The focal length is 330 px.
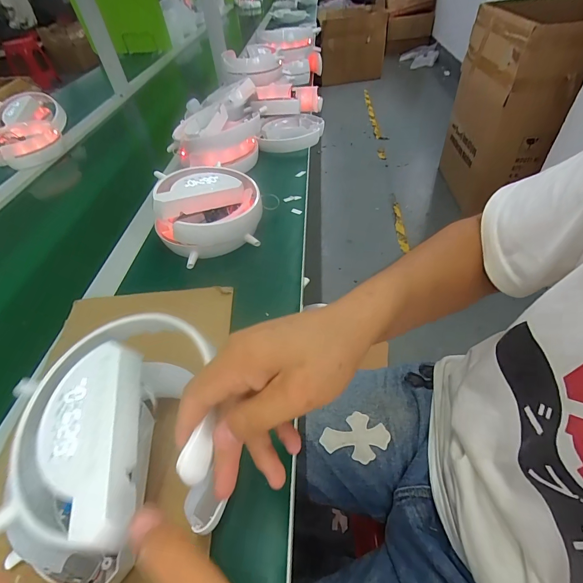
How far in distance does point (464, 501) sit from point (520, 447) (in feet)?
0.245

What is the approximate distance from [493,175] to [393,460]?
154.7 centimetres

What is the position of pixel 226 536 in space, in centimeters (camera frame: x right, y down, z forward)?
(-5.0, 18.9, 25.6)

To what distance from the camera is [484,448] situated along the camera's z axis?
0.296 meters

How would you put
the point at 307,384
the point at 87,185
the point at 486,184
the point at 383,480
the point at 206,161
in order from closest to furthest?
1. the point at 307,384
2. the point at 383,480
3. the point at 206,161
4. the point at 87,185
5. the point at 486,184

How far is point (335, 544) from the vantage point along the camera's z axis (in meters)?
0.589

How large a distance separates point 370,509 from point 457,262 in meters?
0.306

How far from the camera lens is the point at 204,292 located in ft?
1.368

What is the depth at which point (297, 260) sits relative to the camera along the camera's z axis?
45.3 centimetres

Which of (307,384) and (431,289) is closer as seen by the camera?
(307,384)

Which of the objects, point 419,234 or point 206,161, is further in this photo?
point 419,234

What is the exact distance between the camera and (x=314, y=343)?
0.193 meters

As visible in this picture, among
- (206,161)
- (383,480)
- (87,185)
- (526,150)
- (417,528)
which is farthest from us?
(526,150)

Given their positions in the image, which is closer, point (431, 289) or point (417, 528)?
point (431, 289)

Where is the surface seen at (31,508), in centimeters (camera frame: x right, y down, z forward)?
(-15.5, 12.9, 19.8)

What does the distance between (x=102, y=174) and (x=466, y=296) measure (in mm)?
1378

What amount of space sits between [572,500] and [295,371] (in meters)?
0.221

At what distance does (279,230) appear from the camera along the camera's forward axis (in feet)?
1.649

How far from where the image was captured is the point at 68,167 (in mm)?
850

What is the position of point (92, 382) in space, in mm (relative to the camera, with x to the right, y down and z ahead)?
(-140, 64, 233)

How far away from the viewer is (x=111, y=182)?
1.317 meters

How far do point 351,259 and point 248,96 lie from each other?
2.839 ft

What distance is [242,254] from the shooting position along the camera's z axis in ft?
1.545
